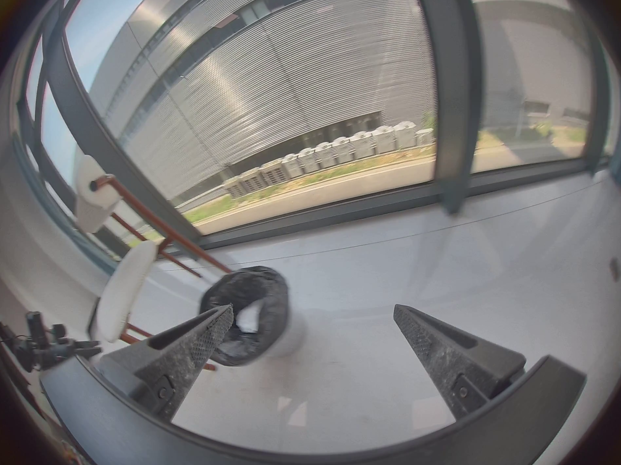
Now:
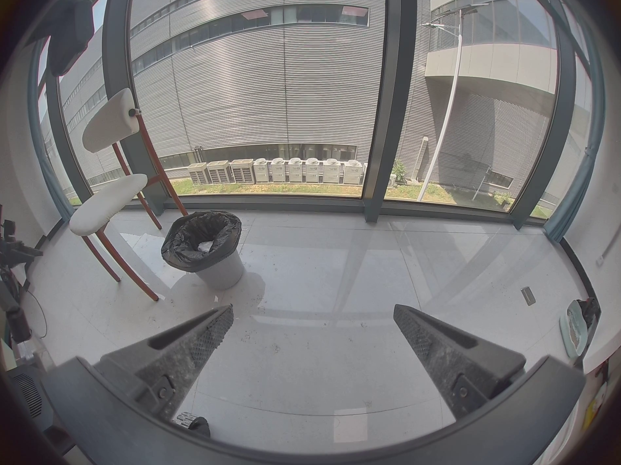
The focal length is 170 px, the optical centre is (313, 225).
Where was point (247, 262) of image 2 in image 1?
[308, 310]
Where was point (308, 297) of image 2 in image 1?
[397, 350]
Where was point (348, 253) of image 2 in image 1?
[437, 272]
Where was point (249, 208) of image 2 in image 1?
[290, 230]
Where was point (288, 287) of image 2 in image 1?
[368, 340]
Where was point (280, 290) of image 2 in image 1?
[359, 346]
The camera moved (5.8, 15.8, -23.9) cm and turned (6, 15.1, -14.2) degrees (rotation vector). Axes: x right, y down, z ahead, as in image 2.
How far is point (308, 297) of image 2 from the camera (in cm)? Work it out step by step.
Match in image 1: (397, 350)
Lens distortion: too large to triangulate
Depth ≈ 62.0 cm
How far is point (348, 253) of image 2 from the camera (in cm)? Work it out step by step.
Match in image 1: (437, 272)
Lens distortion: too large to triangulate
Depth ≈ 77.6 cm
